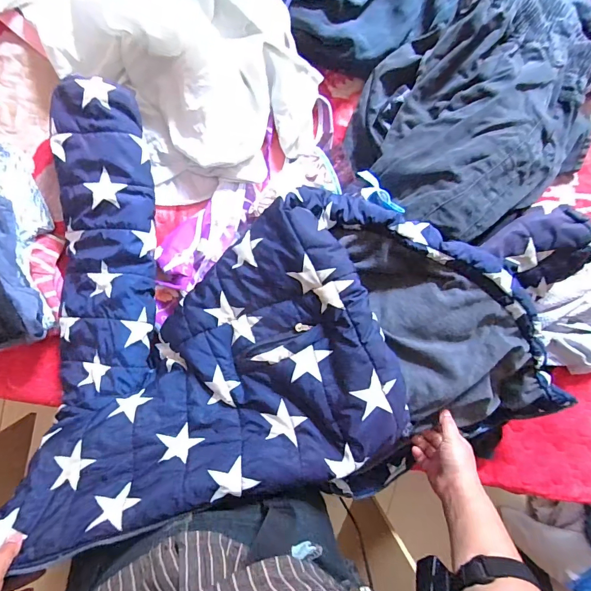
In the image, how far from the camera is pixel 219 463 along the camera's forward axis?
0.44 meters

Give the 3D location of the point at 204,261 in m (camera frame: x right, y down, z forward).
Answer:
(-0.152, -0.052, 0.639)

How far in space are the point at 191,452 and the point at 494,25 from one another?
68.5 cm

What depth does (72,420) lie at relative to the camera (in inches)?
20.12

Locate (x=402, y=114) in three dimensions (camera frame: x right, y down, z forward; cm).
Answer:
(15.4, -26.1, 61.1)

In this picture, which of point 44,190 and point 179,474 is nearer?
point 179,474

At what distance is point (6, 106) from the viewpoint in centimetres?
61.2

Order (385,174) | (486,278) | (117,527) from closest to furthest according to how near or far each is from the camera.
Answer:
1. (117,527)
2. (486,278)
3. (385,174)

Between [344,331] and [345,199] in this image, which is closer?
[344,331]

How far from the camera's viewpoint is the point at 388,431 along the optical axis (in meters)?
0.46

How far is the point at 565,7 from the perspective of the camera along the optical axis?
0.61m

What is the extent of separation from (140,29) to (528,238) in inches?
23.52

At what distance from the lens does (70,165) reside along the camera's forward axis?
1.798ft

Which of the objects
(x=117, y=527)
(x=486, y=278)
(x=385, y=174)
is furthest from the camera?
(x=385, y=174)

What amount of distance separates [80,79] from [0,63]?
0.642ft

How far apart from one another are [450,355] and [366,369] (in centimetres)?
14.2

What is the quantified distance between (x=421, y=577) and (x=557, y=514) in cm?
109.2

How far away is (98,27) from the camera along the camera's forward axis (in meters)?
0.57

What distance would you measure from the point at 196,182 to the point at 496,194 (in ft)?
1.45

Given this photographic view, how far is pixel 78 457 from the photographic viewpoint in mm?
462

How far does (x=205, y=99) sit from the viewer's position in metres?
0.58

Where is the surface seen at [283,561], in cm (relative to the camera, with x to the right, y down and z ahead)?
(-1.0, 19.7, 27.3)
